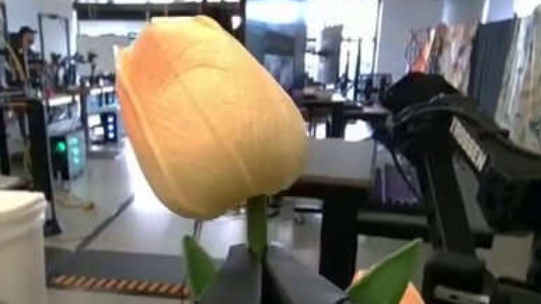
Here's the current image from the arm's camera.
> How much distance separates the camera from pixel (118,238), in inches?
119.2 in.
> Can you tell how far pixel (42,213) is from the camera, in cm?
202.3 cm.
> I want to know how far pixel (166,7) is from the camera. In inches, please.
209.3 in.
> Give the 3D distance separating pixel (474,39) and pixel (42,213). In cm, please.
486.9 cm.
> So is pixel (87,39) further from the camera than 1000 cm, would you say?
No.
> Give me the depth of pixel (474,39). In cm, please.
532.3 cm.
